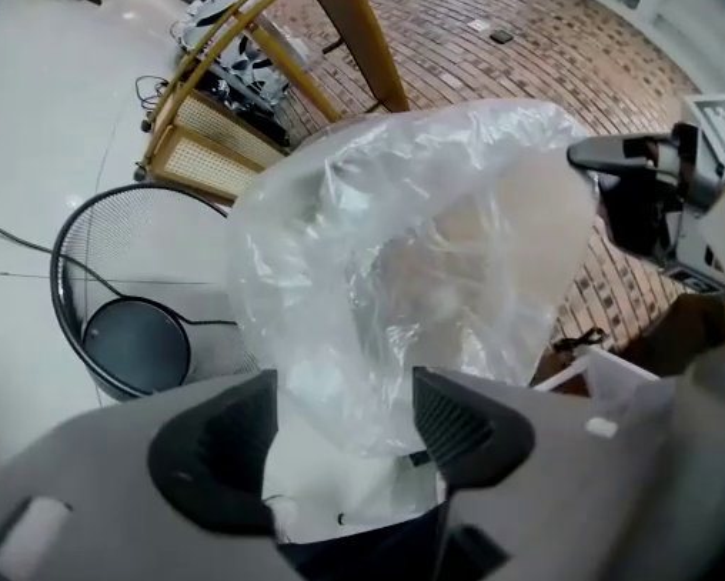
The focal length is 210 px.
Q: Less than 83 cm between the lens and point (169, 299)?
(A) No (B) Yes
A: (B)
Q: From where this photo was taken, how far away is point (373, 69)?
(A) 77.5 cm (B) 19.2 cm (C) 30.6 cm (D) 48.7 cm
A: (D)
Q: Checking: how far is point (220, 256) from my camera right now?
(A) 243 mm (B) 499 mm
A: (B)
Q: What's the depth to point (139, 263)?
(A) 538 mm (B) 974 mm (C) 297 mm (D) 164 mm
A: (C)
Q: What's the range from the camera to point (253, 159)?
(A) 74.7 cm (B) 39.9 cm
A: (A)
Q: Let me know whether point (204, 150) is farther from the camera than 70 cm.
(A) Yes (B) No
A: (B)
